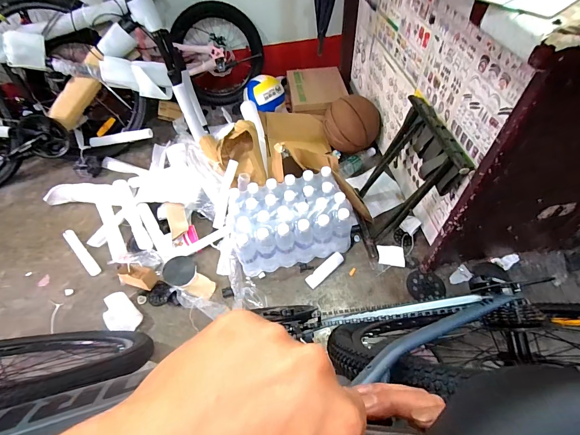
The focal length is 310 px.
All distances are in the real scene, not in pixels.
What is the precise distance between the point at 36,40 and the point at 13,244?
786 mm

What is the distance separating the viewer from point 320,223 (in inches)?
36.74

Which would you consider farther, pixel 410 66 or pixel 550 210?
pixel 410 66

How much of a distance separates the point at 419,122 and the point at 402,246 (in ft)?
1.376

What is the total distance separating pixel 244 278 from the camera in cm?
104.5

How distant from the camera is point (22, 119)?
127.9cm

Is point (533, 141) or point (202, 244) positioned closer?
point (533, 141)

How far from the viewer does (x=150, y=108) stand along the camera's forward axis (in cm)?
157.3

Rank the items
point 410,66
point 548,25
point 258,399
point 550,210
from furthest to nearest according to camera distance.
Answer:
point 410,66
point 550,210
point 548,25
point 258,399

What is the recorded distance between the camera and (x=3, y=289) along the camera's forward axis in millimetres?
1115

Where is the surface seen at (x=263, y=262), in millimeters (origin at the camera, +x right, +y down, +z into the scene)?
(-92, 152, 1056)

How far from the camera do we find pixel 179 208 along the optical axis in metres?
1.177

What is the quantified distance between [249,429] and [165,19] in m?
1.756

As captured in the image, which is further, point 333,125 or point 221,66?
point 221,66

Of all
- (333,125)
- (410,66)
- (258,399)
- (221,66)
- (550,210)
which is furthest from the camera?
(221,66)

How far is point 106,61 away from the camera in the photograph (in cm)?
121.5

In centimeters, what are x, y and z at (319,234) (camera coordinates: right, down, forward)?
(9.1, 5.3, 96.9)

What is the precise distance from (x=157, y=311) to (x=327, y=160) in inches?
29.70

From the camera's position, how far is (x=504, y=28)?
463 mm

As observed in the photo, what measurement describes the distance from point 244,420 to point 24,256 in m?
1.471

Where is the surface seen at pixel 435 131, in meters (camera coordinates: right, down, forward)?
(0.407, -0.241, 0.869)

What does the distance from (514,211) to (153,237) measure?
115.1cm

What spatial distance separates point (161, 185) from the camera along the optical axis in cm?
126.9
